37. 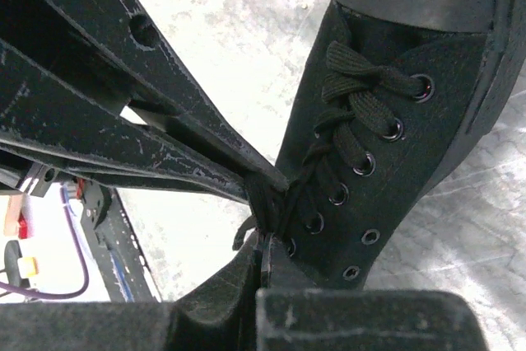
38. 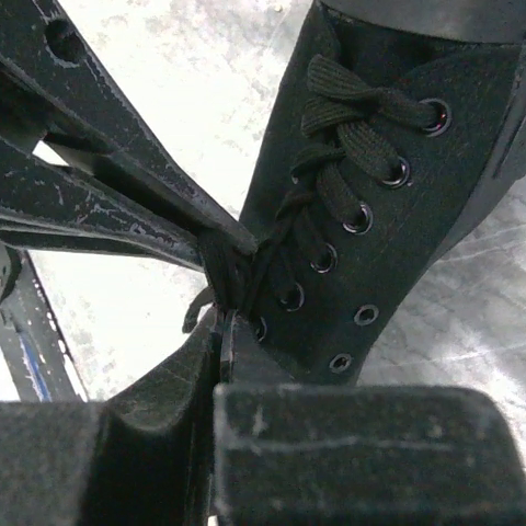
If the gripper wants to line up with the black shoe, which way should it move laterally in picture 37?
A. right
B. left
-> A
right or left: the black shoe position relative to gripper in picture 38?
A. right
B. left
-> A
